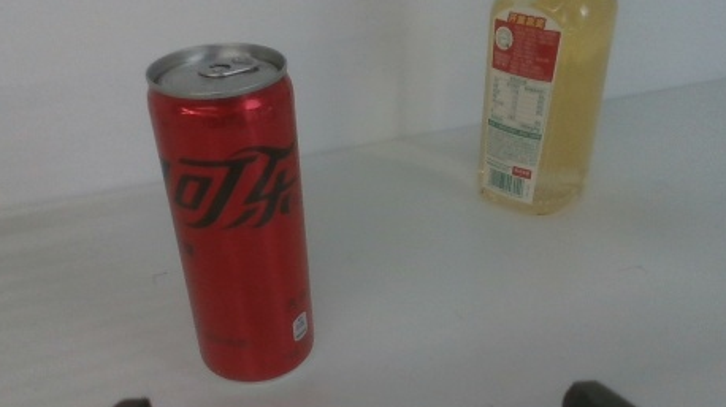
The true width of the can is 2.1 in.
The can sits 10.9 in from the camera.
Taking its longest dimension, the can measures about 5.9 in.
